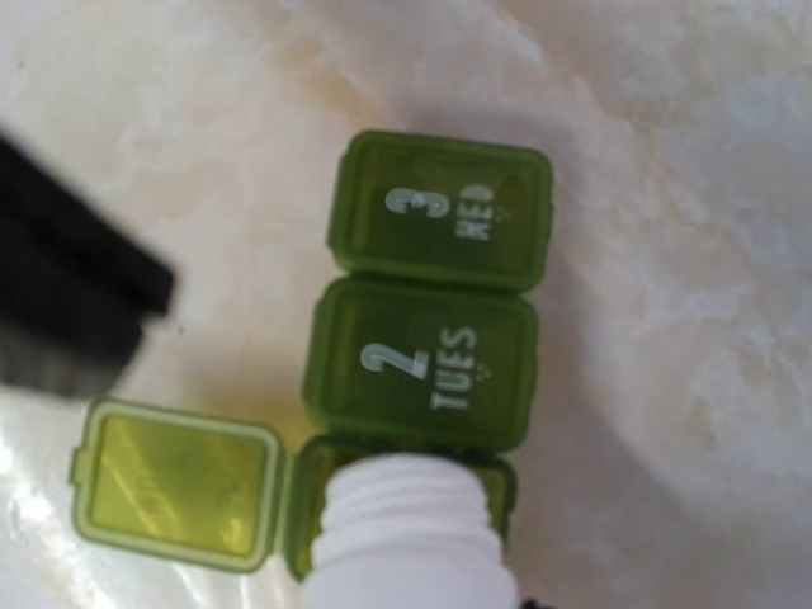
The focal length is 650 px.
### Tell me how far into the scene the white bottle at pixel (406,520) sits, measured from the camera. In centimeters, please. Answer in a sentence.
Along the camera's viewing axis, the white bottle at pixel (406,520) is 8.7 centimeters out.

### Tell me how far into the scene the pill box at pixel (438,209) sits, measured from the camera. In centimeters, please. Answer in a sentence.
Along the camera's viewing axis, the pill box at pixel (438,209) is 11.9 centimeters out.

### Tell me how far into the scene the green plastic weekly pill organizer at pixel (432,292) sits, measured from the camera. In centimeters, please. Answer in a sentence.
Along the camera's viewing axis, the green plastic weekly pill organizer at pixel (432,292) is 11.7 centimeters out.

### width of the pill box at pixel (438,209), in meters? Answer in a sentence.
The pill box at pixel (438,209) has a width of 0.027 meters.

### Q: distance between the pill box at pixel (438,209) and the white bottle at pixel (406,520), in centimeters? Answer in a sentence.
The distance of the pill box at pixel (438,209) from the white bottle at pixel (406,520) is about 5.8 centimeters.

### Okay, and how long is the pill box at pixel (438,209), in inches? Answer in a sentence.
Based on the photo, the length of the pill box at pixel (438,209) is estimated at 1.6 inches.

